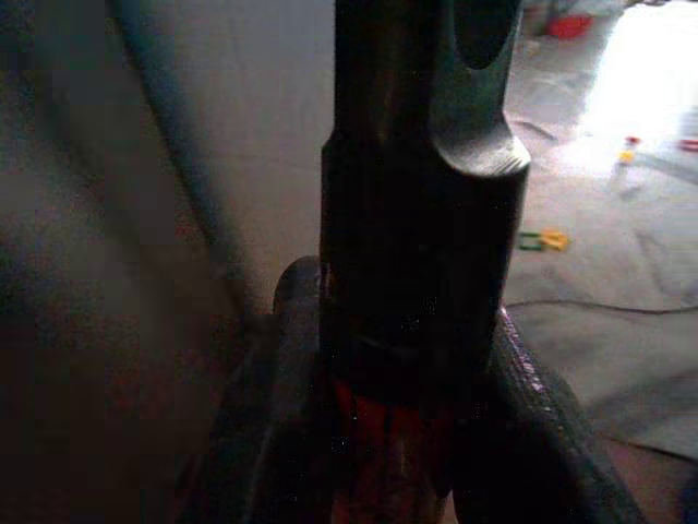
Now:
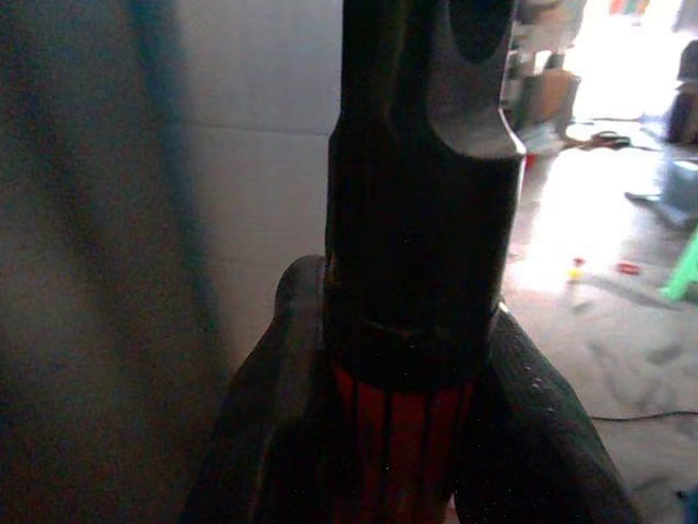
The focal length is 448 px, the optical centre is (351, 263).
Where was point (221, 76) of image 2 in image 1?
out of view
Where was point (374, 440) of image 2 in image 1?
on the gripper
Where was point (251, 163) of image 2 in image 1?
[226, 39]
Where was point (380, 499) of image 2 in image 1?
on the gripper
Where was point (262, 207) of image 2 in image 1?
[247, 94]
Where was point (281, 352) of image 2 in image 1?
on the gripper
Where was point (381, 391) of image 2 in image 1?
on the gripper
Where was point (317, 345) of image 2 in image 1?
on the gripper
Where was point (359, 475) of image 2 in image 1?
on the gripper
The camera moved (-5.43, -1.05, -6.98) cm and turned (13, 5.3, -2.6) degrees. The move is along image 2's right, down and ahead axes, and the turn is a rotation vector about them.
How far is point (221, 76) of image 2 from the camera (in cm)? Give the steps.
Same point in image 1: out of view, so can't triangulate
Depth by eye ≈ 62.8 cm
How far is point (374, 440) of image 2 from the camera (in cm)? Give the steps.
Same point in image 1: it moves with the camera, so can't triangulate
Depth by eye ≈ 6.4 cm
